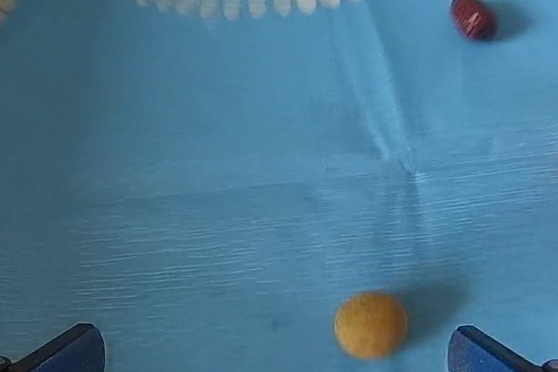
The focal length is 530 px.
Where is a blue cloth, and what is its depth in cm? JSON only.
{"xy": [224, 190], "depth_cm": 23.2}
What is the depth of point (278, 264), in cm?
21.4
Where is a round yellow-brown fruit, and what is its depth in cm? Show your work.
Pixel: (370, 325)
Endpoints: (334, 325), (407, 325)
Apparent size = 407 - 334 = 73 px
True size ≈ 2.7 cm
Distance = focal length * true size / apparent size = 530 * 2.7 / 73 = 19.6 cm
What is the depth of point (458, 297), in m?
0.198
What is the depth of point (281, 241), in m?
0.218
